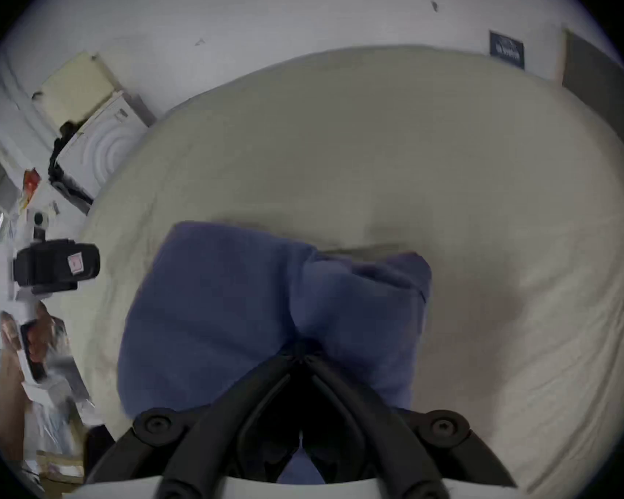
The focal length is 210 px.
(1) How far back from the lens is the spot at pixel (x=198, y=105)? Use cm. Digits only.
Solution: 50.9
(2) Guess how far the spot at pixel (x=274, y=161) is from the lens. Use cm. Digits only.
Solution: 20.8
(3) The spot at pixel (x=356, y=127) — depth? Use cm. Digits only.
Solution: 19.7
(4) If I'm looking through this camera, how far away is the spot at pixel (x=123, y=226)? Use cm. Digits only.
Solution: 30.3
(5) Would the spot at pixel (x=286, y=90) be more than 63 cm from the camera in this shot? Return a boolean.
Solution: false
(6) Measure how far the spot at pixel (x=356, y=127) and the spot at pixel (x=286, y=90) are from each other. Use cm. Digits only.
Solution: 21.6
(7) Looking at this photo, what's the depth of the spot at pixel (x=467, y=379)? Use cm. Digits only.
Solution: 8.0
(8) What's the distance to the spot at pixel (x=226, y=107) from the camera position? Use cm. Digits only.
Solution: 37.3
